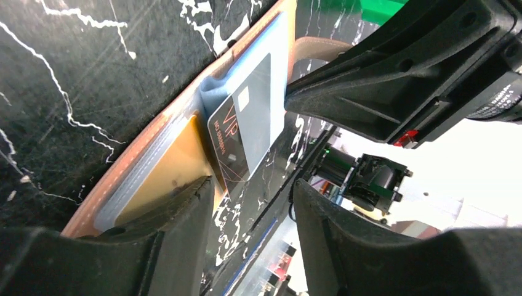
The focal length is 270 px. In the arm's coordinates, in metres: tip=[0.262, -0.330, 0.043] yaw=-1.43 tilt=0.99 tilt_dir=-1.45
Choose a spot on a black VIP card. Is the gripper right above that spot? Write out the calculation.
Black VIP card: pixel (231, 146)
Spot straight below the gripper: (228, 168)
Error right in the picture ≈ 0.005 m
Error up in the picture ≈ 0.015 m
Picture right, in the arm's axes = (cos(yaw), sin(yaw)) = (cos(-1.43), sin(-1.43)) = (0.140, -0.990)
Picture up, in the arm's axes = (-sin(yaw), cos(yaw)) = (0.990, 0.140)
Move = error right × picture right + error up × picture up = 0.005 × (0.140, -0.990) + 0.015 × (0.990, 0.140) = (0.016, -0.003) m
New position = tip + move = (0.262, -0.330) + (0.016, -0.003) = (0.278, -0.333) m
Length of the move = √(0.016² + (-0.003)²) = 0.016 m
Lined up (within 0.02 m)? 0.016 < 0.02, so yes
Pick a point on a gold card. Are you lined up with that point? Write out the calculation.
Gold card: pixel (168, 176)
Spot straight below the gripper: (228, 168)
Error right in the picture ≈ -0.032 m
Error up in the picture ≈ 0.029 m, after correcting for the viewing angle (in raw pixels, the point is below the landing spot)
Picture right, in the arm's axes = (cos(yaw), sin(yaw)) = (cos(-1.43), sin(-1.43)) = (0.140, -0.990)
Picture up, in the arm's axes = (-sin(yaw), cos(yaw)) = (0.990, 0.140)
Move = error right × picture right + error up × picture up = -0.032 × (0.140, -0.990) + 0.029 × (0.990, 0.140) = (0.024, 0.036) m
New position = tip + move = (0.262, -0.330) + (0.024, 0.036) = (0.286, -0.294) m
Length of the move = √(0.024² + 0.036²) = 0.043 m
Lined up (within 0.02 m)? 0.043 ≥ 0.02, so no
